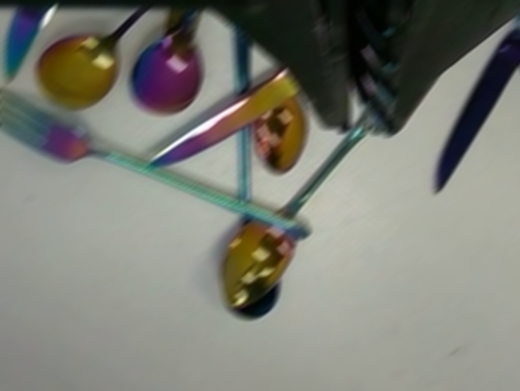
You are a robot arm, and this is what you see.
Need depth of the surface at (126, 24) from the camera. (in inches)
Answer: About 16.5 in
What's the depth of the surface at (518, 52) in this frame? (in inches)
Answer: About 17.7 in
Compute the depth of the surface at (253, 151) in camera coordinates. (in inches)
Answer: About 18.2 in
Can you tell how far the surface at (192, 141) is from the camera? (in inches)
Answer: About 17.6 in
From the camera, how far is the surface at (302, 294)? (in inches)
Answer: About 20.0 in
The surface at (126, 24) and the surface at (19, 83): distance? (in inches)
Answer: About 2.8 in
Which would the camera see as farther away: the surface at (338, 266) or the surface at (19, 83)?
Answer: The surface at (338, 266)
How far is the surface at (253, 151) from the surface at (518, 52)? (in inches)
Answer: About 7.3 in
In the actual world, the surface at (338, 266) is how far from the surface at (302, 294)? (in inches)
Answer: About 1.3 in
